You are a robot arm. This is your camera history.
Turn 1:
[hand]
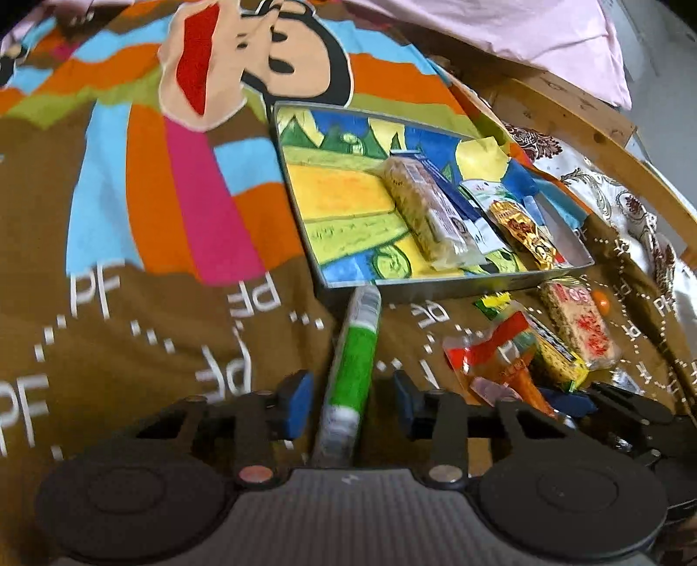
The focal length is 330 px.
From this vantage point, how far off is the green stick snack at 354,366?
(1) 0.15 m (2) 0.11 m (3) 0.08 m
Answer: 1
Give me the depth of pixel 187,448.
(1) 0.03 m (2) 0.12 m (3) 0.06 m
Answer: 3
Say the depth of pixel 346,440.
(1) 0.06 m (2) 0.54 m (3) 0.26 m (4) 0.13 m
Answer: 4
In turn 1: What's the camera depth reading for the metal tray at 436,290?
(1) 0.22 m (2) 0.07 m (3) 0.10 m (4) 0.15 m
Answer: 1
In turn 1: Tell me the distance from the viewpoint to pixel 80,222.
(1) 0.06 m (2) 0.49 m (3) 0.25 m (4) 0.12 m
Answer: 4
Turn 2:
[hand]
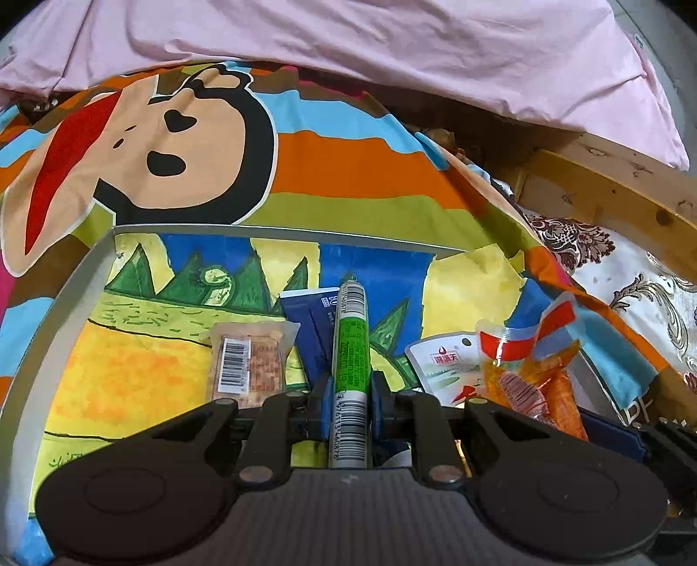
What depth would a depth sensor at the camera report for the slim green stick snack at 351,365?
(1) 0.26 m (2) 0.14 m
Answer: 2
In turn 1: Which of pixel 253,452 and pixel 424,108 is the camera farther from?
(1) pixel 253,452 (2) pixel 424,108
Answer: 2
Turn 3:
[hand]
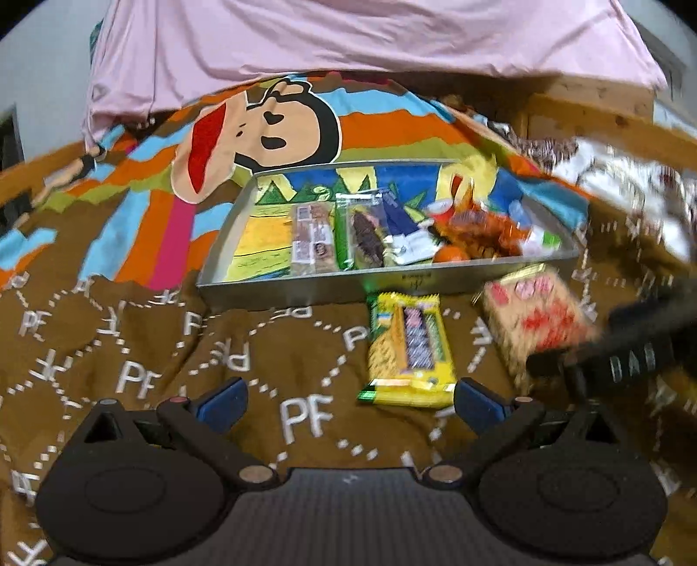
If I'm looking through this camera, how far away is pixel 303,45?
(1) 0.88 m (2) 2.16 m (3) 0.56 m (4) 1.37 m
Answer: 3
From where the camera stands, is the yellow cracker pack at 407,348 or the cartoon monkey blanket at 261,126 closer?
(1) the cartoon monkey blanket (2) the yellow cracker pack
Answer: 2
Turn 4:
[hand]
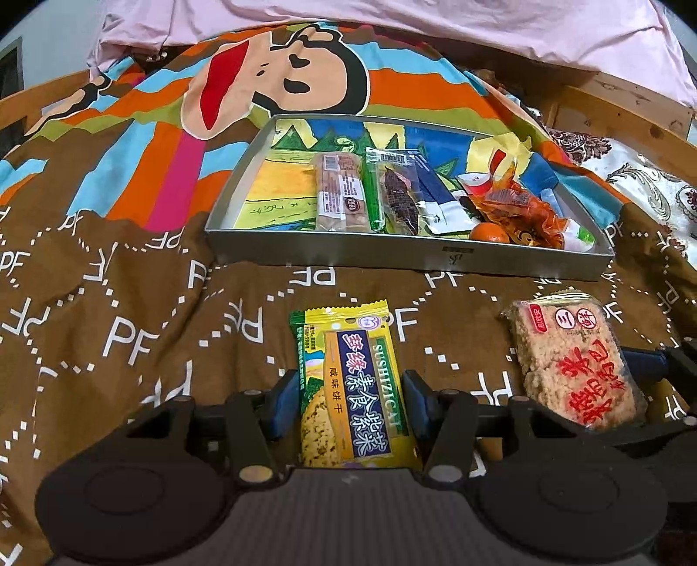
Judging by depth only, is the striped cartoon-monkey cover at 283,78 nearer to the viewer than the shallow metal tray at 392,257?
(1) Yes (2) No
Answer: 2
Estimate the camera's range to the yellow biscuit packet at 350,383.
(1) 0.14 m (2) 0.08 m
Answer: 1
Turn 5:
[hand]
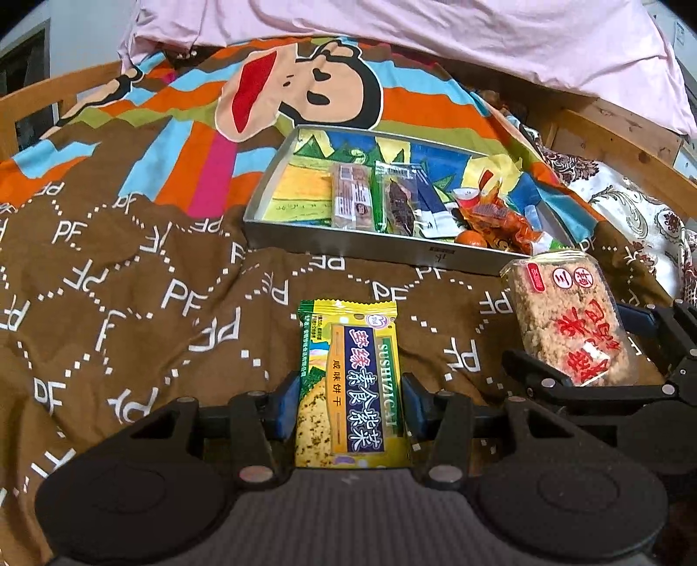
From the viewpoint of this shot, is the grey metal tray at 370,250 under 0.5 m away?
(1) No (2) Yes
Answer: 2
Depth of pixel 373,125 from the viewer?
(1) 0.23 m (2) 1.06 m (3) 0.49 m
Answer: 3
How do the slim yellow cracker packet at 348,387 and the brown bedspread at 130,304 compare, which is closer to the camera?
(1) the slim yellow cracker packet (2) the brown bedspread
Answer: 1
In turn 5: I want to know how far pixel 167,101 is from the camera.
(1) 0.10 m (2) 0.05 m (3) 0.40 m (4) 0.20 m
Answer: 3
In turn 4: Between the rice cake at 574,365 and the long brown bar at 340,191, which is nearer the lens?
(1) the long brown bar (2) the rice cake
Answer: 2
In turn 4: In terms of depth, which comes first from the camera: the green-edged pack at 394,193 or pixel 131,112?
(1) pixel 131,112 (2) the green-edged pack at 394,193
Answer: 2
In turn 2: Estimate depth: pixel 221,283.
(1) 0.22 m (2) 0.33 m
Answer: 1
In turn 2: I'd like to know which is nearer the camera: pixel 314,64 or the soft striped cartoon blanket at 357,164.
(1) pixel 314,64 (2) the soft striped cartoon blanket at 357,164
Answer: 2
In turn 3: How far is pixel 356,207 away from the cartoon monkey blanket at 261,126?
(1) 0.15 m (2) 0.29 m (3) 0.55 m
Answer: 2
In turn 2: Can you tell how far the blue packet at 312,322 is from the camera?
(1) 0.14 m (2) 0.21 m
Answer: 2
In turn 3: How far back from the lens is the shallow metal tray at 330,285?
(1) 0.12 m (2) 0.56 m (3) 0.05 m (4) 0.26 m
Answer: 4
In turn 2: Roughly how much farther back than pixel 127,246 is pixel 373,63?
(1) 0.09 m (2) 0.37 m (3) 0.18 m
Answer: 3
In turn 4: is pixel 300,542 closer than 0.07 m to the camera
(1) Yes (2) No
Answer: 1
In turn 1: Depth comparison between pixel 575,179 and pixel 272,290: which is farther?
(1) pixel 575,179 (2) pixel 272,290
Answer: 1
